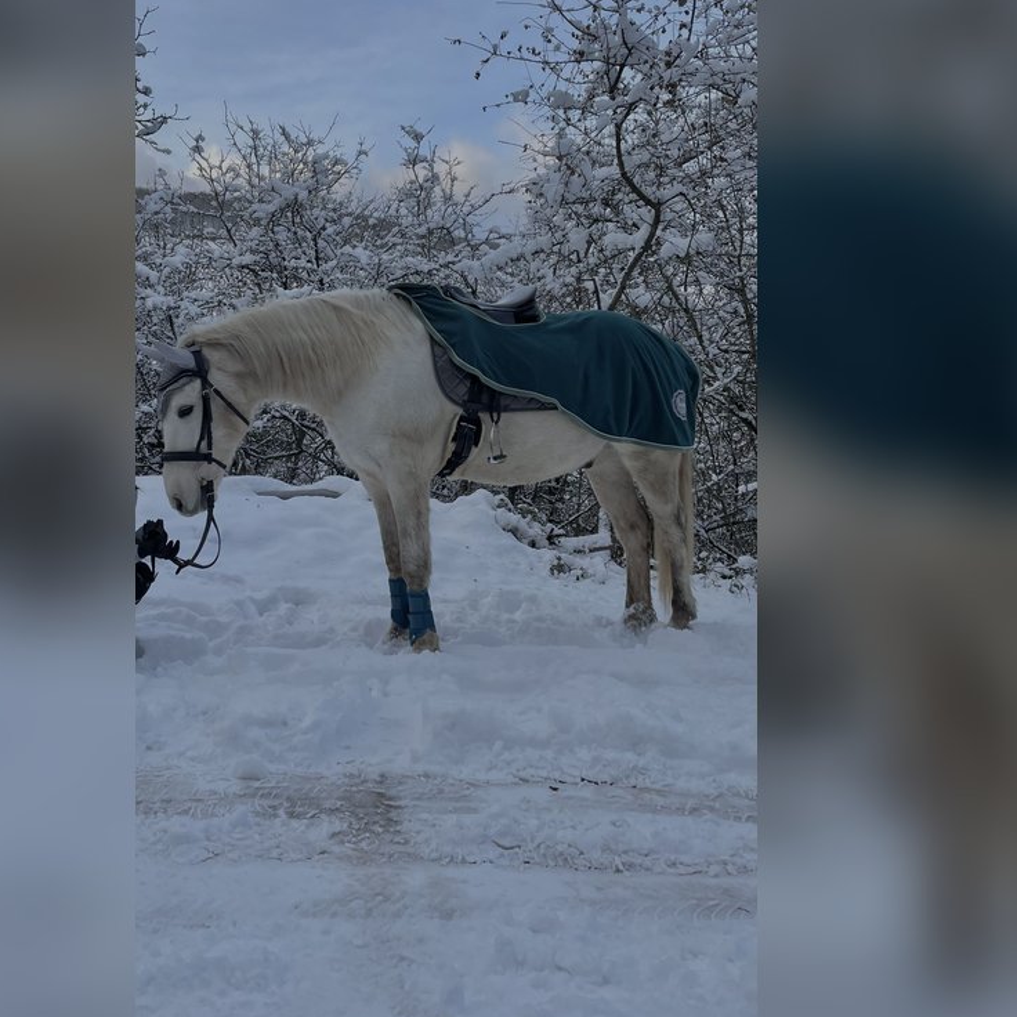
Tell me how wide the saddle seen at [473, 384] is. 56 cm.
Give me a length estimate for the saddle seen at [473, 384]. 89 cm.
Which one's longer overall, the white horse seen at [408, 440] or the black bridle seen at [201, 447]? The white horse.
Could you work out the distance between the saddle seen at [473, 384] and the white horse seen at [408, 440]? 38 cm.
